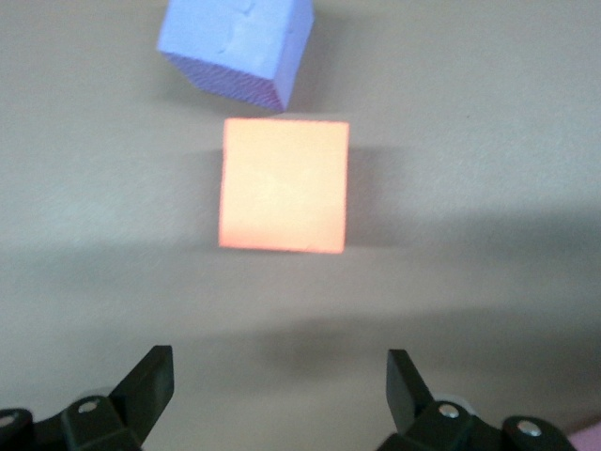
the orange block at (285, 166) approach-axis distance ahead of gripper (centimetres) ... 1.6
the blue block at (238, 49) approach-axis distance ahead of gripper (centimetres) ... 2.1
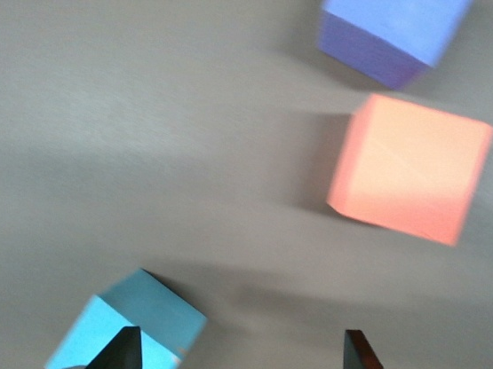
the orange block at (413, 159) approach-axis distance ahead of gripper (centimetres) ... 1.4
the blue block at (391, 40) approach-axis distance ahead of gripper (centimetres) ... 1.3
